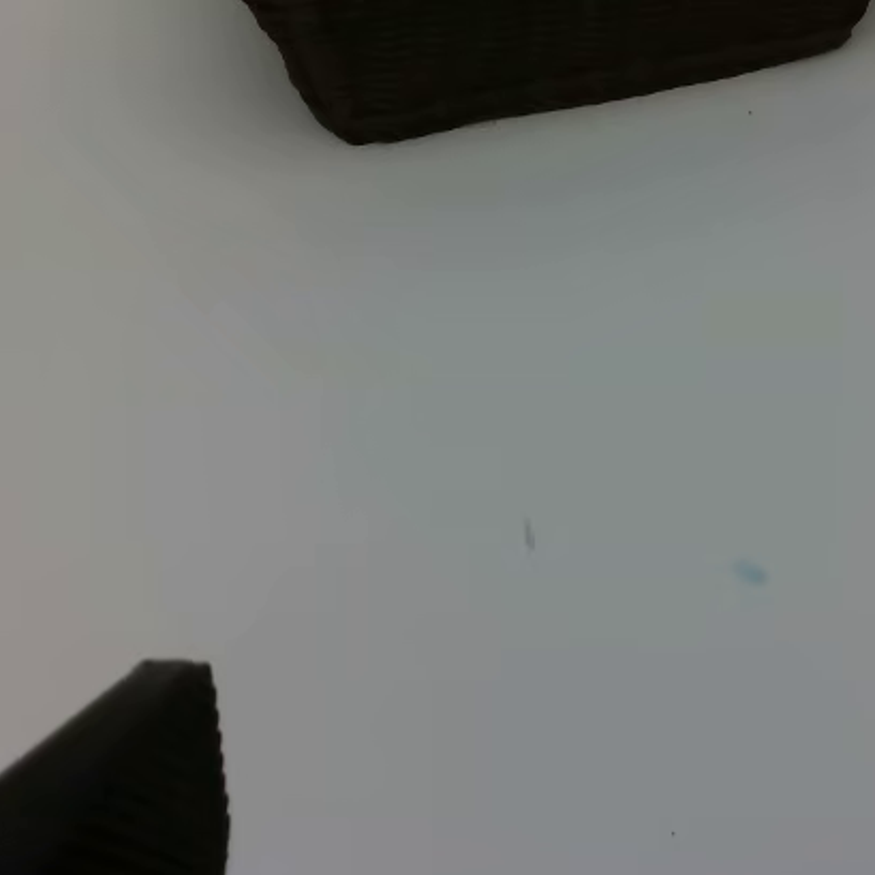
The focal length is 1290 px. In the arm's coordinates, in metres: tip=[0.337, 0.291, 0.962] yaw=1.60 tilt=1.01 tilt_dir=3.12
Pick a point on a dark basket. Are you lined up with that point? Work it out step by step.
Dark basket: at (550, 9)
Where the gripper would land if lowered straight down: below the image
Error right in the image ≈ 0.004 m
Error up in the image ≈ 0.338 m
Image right, in the arm's axes = (cos(yaw), sin(yaw)) = (cos(1.60), sin(1.60)) = (-0.029, 1.000)
Image up, in the arm's axes = (-sin(yaw), cos(yaw)) = (-1.000, -0.029)
Move = error right · image right + error up · image up = 0.004 · (-0.029, 1.000) + 0.338 · (-1.000, -0.029) = (-0.338, -0.006) m
Goal = tip + move = (0.337, 0.291) + (-0.338, -0.006) = (-0.001, 0.285) m
Length of the move = √((-0.338)² + (-0.006)²) = 0.338 m
Lined up (within 0.02 m)? 0.338 ≥ 0.02, so no
